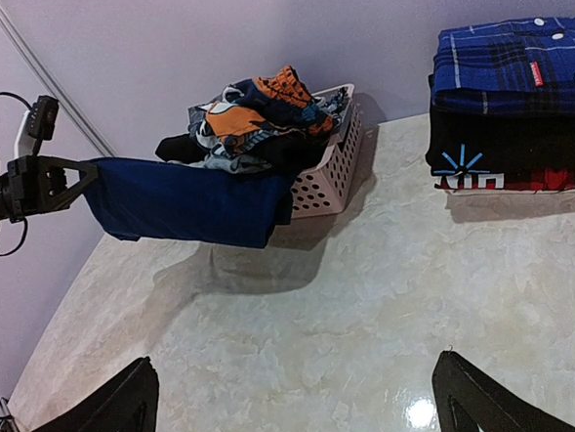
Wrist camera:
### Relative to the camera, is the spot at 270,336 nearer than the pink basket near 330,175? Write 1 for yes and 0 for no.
1

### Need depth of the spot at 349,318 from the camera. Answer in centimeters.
Close to 31.2 cm.

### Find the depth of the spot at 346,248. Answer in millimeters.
The spot at 346,248 sits about 376 mm away.

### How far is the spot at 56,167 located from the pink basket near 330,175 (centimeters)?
About 33.3 cm apart.

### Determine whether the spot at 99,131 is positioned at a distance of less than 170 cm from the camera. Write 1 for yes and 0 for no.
1

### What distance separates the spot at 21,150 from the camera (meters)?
0.308 m or so.

